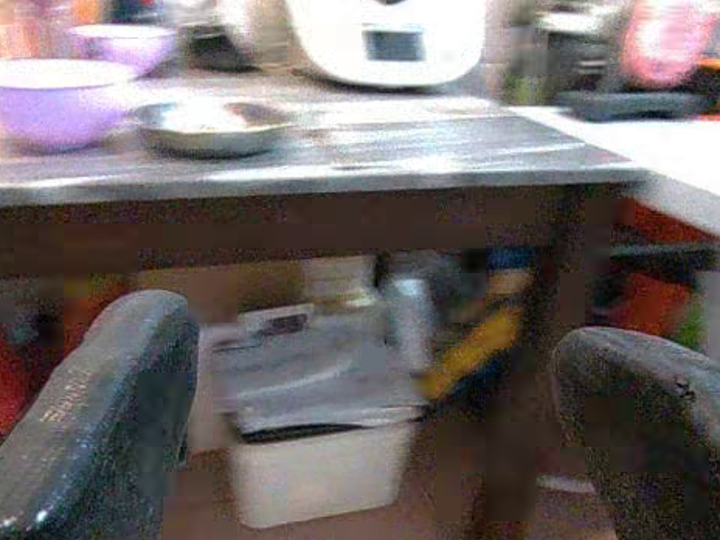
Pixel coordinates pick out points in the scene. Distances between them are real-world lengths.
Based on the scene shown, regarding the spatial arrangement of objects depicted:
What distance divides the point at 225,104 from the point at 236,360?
49.6 cm

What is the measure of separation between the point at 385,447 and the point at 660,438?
1.037 meters

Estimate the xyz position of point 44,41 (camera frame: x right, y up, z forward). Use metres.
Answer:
(-0.366, 0.265, 0.725)

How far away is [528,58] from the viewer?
116.2 centimetres

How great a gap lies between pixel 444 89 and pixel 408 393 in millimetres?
497

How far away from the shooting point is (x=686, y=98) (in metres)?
0.948

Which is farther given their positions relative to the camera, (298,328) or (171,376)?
(298,328)

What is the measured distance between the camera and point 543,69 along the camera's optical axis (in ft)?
3.698

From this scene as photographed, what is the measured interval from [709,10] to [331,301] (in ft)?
2.500

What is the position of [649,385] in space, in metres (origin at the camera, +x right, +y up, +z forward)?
(0.037, -0.015, 0.080)

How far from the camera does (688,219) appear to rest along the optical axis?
647mm

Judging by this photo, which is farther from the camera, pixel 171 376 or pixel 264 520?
pixel 264 520

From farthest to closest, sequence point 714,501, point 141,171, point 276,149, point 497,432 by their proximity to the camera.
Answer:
1. point 497,432
2. point 276,149
3. point 141,171
4. point 714,501

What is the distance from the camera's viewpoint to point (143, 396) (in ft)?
0.238

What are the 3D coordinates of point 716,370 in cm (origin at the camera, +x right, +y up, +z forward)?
(4.4, -1.2, 7.8)

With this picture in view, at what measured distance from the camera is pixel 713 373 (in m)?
0.078

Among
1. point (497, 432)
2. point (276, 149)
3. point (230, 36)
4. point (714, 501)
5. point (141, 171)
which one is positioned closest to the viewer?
point (714, 501)

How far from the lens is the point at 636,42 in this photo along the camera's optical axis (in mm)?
954

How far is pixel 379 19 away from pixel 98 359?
0.957m

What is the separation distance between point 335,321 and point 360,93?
41.3cm

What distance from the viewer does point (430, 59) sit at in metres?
0.954

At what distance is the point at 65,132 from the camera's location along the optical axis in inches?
21.35

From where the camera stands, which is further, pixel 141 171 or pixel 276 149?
pixel 276 149
